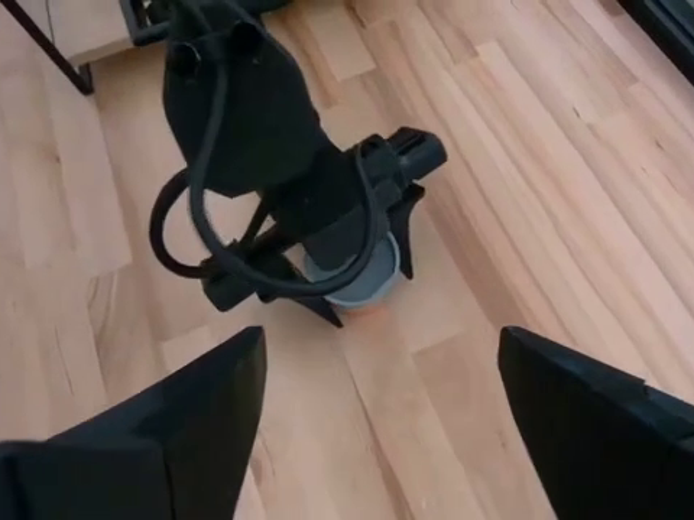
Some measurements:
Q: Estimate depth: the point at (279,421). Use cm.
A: 34.8 cm
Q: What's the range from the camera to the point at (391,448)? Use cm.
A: 33.6 cm
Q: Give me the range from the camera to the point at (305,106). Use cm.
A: 20.5 cm
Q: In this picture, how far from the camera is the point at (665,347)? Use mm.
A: 348 mm
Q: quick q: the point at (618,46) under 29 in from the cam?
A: yes
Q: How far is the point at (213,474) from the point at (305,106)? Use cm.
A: 16.6 cm
